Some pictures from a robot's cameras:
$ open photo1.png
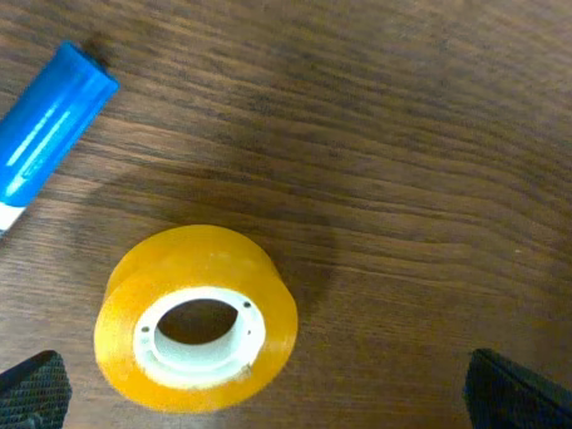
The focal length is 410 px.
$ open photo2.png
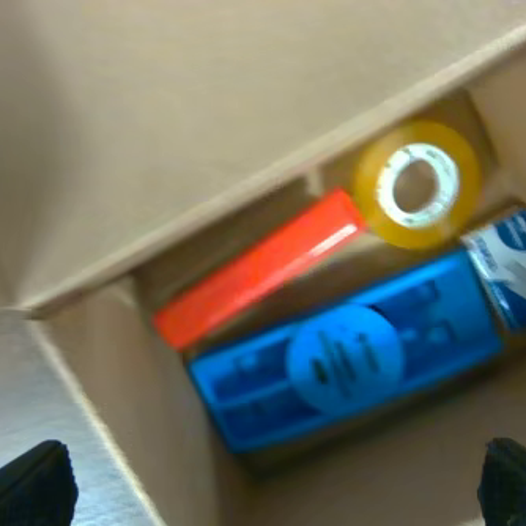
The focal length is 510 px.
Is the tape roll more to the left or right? right
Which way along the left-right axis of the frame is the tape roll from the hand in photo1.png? left
